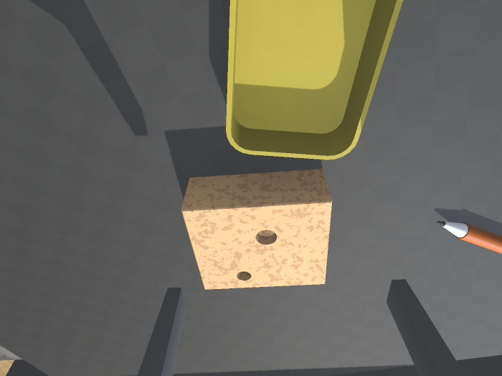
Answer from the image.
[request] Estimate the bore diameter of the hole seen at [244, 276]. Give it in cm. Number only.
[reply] 0.8
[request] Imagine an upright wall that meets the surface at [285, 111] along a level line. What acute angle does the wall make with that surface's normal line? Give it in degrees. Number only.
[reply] 0
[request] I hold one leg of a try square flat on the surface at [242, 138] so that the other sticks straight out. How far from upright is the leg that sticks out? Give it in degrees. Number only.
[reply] 90
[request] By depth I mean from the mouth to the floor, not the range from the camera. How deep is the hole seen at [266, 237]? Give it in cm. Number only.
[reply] 0.5
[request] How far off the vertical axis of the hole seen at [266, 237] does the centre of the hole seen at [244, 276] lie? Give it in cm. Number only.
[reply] 3.1
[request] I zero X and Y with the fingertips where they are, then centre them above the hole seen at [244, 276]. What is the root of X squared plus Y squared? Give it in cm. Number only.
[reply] 2.9
